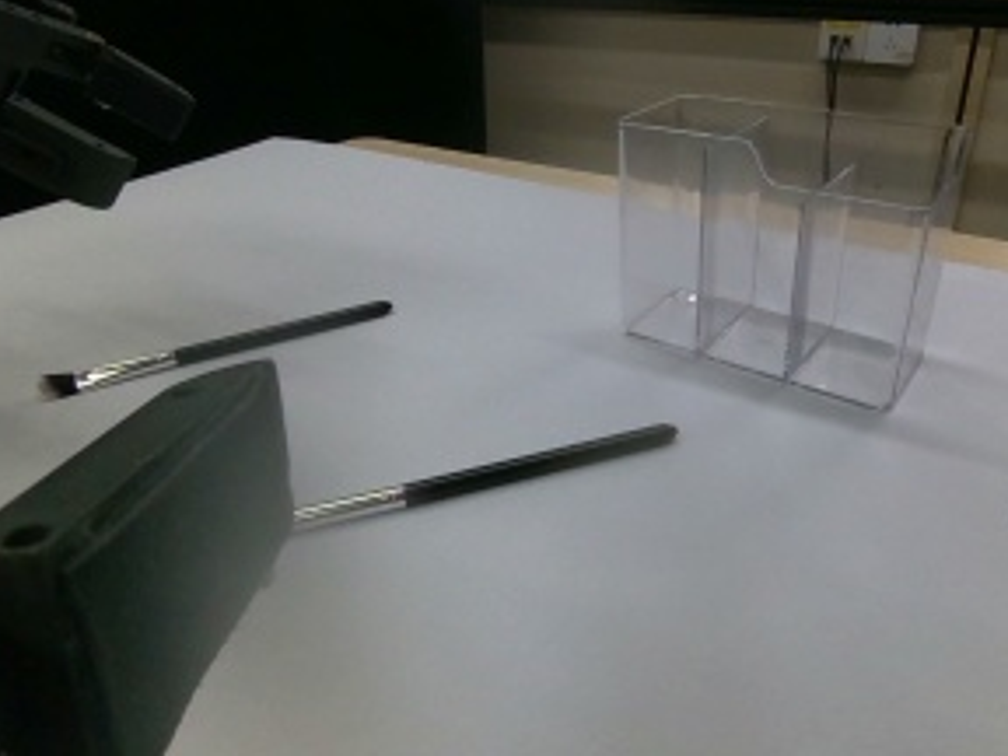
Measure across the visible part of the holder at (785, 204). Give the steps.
Real size: about 11.4 cm
Opposite edges: (764, 373), (796, 109)
Size in pixels = sqrt((796 - 764)^2 + (373 - 109)^2) = 266 px
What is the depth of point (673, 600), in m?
0.22
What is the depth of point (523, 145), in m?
1.88
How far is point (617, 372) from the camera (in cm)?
33.3
